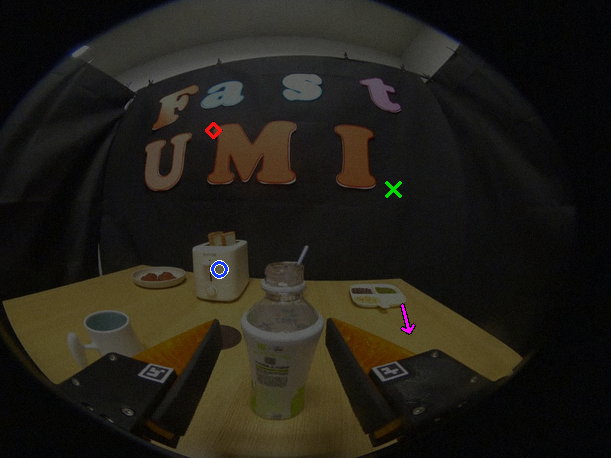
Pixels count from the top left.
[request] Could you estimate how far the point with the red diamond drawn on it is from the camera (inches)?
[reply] From where the picture was taken, the point with the red diamond drawn on it is about 27.5 in away.
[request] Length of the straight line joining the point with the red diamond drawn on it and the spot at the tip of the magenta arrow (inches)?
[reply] Taking depth into account, the point with the red diamond drawn on it and the spot at the tip of the magenta arrow are 38.0 in apart.
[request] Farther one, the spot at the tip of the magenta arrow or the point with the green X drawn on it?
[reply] From the camera's viewpoint, the farther of the spot at the tip of the magenta arrow and the point with the green X drawn on it is the point with the green X drawn on it.
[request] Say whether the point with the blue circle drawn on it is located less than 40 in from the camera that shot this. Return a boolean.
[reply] true
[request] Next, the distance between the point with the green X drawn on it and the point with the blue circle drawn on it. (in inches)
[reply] The Euclidean distance from the point with the green X drawn on it to the point with the blue circle drawn on it measures 25.4 in.
